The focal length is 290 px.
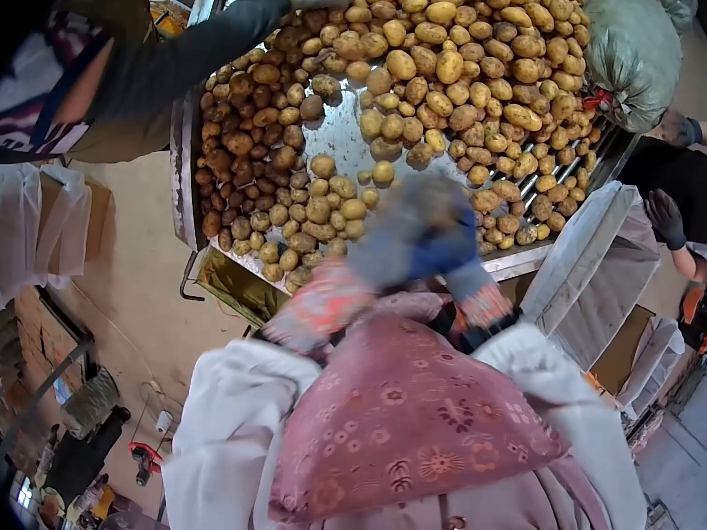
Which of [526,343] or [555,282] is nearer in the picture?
[526,343]

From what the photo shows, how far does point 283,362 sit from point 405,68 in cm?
47.3

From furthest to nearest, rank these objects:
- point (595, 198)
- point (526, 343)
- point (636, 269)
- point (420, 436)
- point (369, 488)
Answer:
point (636, 269) → point (595, 198) → point (526, 343) → point (420, 436) → point (369, 488)

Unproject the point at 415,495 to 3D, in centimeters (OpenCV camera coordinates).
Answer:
(3.3, 13.9, 12.7)

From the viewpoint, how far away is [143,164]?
1.092 metres

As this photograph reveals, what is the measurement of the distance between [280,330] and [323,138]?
0.351 metres

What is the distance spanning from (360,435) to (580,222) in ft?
2.012

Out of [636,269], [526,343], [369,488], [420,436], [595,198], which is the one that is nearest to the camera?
[369,488]

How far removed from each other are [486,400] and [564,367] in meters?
0.174

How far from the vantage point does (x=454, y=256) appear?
0.355 m

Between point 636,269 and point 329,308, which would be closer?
point 329,308

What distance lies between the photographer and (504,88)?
37.7cm

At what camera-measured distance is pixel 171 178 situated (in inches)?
17.22

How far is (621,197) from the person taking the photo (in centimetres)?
41.9

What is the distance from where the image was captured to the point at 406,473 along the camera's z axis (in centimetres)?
14.1

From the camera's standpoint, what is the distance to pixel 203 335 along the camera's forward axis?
4.570 ft

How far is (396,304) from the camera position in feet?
1.508

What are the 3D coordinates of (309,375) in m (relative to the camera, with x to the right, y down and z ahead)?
(-0.053, 0.126, 0.309)

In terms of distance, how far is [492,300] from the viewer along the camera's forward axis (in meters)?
0.360

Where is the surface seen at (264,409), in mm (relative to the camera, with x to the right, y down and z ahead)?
(-89, 135, 238)

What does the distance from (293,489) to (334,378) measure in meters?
0.113

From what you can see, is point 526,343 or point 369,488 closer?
point 369,488

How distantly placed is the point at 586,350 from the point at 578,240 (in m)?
0.359
